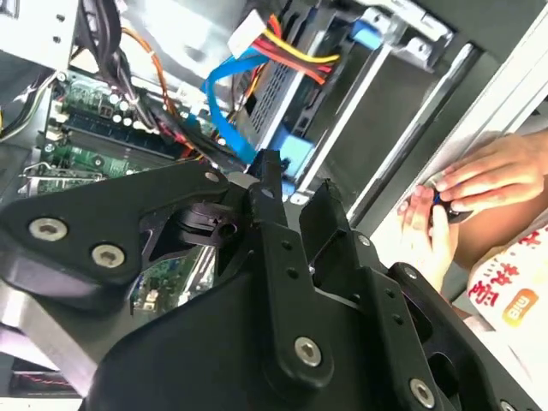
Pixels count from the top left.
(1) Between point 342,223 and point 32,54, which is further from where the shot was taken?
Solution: Point 32,54.
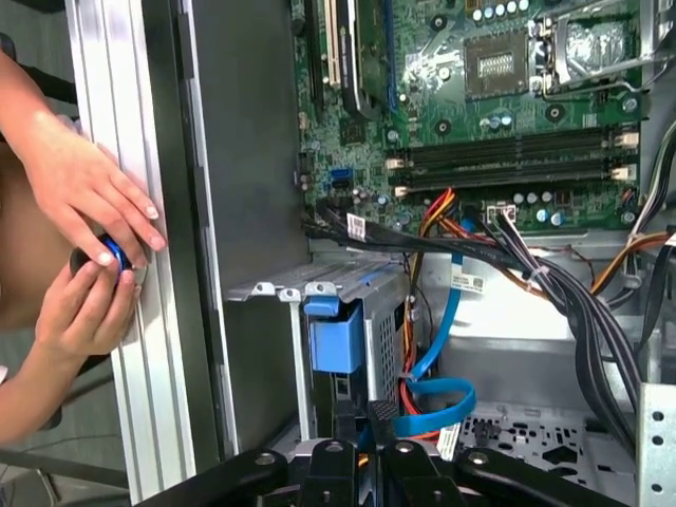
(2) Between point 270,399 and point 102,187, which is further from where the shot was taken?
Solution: Point 102,187.
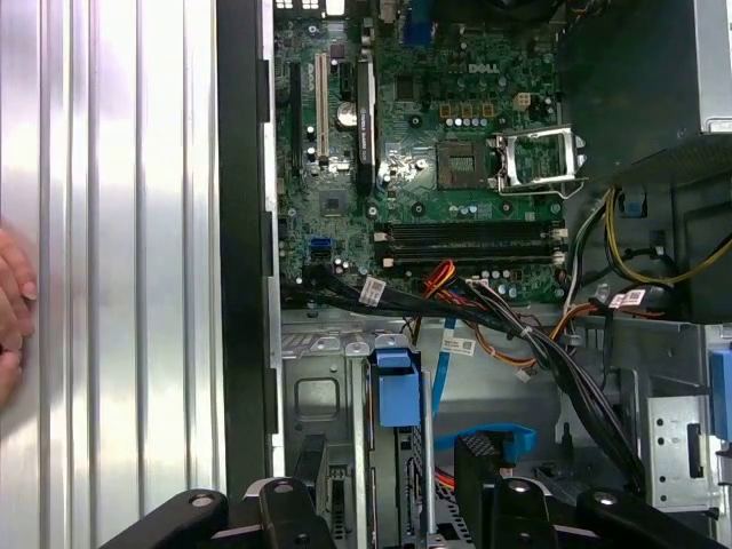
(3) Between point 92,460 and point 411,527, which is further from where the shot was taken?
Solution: Point 92,460.
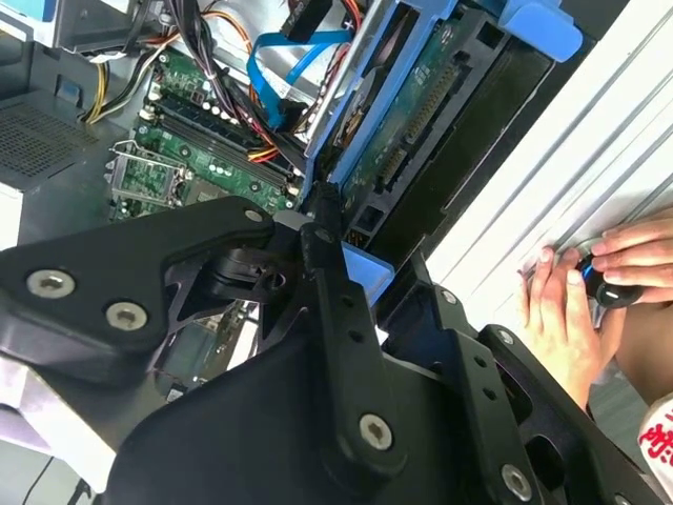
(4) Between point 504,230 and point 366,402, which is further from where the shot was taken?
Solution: Point 504,230.
